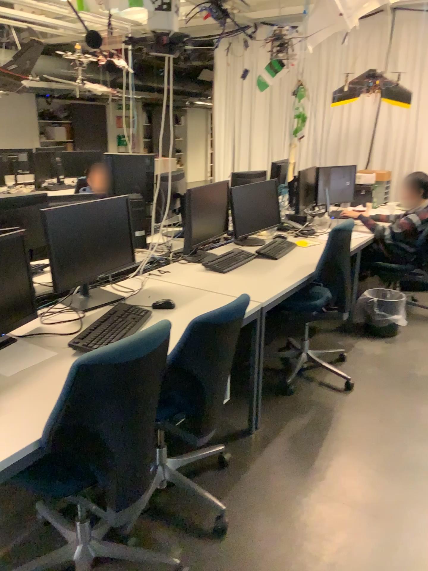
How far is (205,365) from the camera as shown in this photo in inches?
65.9

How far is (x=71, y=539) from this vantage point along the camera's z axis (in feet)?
5.55

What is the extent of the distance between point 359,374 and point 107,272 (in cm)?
181

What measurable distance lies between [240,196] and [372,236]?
1.39m

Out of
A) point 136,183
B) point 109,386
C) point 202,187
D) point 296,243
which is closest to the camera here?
point 109,386

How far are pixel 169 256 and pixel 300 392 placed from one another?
120 cm

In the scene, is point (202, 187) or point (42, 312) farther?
point (202, 187)

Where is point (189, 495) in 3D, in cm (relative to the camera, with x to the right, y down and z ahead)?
(-10, 93, 204)

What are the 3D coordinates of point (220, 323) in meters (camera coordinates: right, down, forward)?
(0.03, 0.15, 1.62)

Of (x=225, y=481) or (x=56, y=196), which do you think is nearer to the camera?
(x=225, y=481)

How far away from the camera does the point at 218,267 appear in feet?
9.30

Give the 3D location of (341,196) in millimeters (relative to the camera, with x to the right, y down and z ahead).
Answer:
(1261, -817, 4668)

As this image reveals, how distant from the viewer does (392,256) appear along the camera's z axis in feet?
13.1

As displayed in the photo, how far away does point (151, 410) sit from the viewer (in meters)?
1.41

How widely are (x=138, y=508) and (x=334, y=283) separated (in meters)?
1.77

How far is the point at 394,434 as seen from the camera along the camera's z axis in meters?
2.49

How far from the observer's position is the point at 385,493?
2.09 meters

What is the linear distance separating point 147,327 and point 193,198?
1.70 m

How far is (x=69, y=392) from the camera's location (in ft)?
3.89

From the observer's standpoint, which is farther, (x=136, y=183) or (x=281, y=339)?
(x=281, y=339)

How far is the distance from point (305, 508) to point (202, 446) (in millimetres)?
545

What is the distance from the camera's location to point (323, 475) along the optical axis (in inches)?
86.4

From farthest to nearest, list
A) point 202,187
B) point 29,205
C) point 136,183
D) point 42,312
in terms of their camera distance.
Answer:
point 136,183
point 202,187
point 29,205
point 42,312
